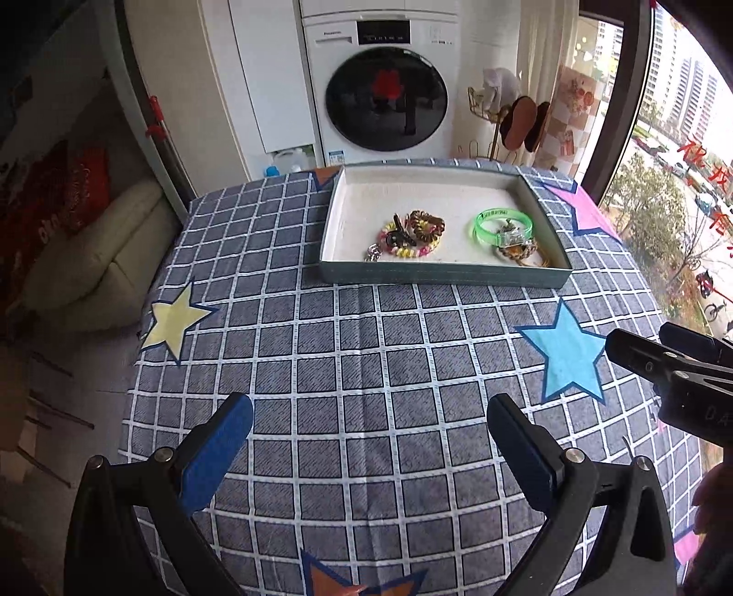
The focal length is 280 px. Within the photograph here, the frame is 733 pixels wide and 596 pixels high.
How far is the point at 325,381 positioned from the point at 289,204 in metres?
0.289

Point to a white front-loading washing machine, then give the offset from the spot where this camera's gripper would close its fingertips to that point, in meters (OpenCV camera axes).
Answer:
(383,87), offset (0.054, -0.917, 0.717)

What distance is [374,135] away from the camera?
1036mm

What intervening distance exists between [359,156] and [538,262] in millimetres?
1084

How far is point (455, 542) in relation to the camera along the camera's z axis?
0.167 meters

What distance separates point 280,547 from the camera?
17.0 centimetres

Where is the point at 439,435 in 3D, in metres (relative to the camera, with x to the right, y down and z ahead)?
(0.060, 0.104, 0.221)

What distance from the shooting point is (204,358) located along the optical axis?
0.271 meters

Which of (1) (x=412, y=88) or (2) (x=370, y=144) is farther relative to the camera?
(2) (x=370, y=144)

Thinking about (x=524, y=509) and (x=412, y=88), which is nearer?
(x=524, y=509)

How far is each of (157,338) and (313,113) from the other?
43.52 inches

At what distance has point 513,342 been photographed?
26.2 cm

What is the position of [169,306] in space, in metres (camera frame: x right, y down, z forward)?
(-0.273, -0.010, 0.316)

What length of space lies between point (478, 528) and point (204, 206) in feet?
1.984

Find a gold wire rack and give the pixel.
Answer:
(495,140)

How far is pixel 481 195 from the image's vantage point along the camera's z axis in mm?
388

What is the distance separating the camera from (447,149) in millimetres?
1126

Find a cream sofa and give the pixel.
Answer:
(99, 262)

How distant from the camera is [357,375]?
255 mm

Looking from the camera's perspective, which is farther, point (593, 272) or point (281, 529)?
point (593, 272)
